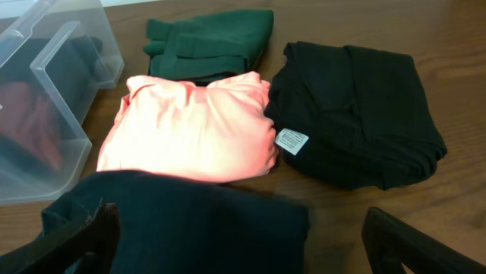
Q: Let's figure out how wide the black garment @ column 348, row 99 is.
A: 6.1 inches
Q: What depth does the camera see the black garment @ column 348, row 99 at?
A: 9.3 inches
